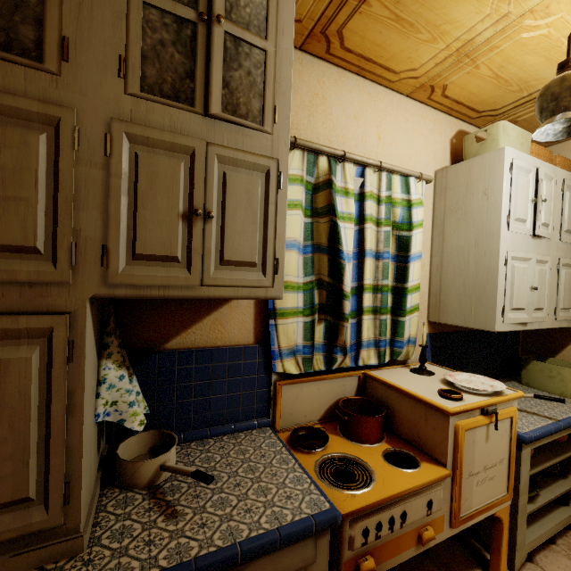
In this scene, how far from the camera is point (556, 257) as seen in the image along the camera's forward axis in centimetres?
201

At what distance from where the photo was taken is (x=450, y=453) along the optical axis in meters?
1.33

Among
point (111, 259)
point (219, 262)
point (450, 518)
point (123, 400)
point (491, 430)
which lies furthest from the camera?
point (491, 430)

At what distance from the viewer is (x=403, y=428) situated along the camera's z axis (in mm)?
1553

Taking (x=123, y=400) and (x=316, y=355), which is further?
(x=316, y=355)

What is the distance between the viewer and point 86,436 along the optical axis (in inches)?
33.0

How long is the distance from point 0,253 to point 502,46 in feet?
7.88

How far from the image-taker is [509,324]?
70.4 inches

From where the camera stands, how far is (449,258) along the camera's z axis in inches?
79.3

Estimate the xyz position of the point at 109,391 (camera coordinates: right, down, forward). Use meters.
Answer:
(-0.63, 0.38, 1.02)

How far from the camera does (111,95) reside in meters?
0.82

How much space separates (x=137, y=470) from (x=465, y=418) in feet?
4.75

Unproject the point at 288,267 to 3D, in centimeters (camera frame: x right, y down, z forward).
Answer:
(2, -10, 154)

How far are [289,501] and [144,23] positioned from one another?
164cm

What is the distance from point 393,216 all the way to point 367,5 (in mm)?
1079

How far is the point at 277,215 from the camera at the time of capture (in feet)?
3.46

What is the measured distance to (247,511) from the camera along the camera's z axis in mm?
986

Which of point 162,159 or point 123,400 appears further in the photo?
point 123,400

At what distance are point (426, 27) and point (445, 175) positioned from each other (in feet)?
2.99

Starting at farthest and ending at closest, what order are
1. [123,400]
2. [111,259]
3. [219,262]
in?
1. [123,400]
2. [219,262]
3. [111,259]

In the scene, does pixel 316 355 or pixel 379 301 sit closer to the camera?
pixel 316 355

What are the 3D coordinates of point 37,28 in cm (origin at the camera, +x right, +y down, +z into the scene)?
(-65, -67, 75)

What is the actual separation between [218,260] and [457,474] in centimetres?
145
